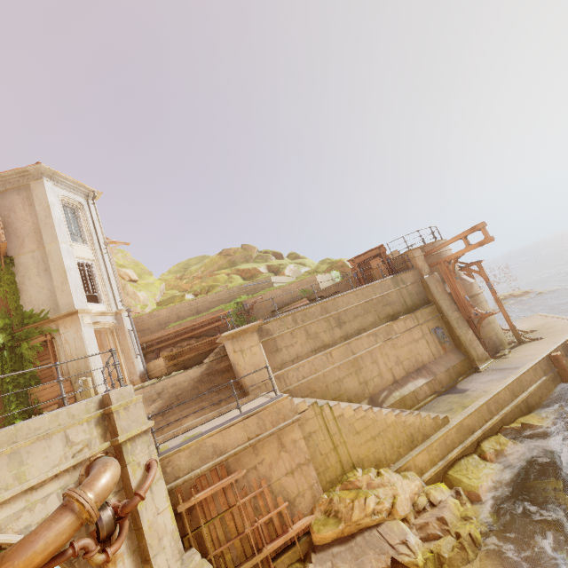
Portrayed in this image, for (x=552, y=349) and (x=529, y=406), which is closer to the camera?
(x=529, y=406)

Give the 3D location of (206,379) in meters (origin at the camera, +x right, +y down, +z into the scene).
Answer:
(-3.15, 3.87, 11.51)

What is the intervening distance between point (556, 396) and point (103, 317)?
2228 cm

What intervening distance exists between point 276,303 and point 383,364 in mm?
8960

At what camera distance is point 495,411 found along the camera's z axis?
35.8ft

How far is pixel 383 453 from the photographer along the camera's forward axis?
9.06m

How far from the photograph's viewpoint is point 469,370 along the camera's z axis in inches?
560

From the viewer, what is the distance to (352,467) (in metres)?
8.59

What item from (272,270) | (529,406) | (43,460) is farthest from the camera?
(272,270)

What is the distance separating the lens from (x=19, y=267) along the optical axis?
14523 mm

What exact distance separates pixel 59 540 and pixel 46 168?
58.8 feet

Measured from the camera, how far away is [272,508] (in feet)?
24.5

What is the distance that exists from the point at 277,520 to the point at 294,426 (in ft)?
7.39

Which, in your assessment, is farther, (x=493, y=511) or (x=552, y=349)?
(x=552, y=349)

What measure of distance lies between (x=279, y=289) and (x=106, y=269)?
11.0 metres

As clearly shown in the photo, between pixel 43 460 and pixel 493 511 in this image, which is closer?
pixel 43 460

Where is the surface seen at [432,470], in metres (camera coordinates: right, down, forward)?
(4.78, 6.01, 9.14)

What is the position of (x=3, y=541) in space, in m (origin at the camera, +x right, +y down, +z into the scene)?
(-4.43, 4.07, 4.48)

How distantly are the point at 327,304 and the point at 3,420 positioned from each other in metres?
15.4

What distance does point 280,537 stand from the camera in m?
7.25

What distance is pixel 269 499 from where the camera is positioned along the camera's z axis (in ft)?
24.6

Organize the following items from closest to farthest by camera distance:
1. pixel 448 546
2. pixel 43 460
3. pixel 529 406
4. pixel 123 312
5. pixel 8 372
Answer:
pixel 43 460, pixel 448 546, pixel 529 406, pixel 8 372, pixel 123 312

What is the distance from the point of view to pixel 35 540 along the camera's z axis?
4289mm
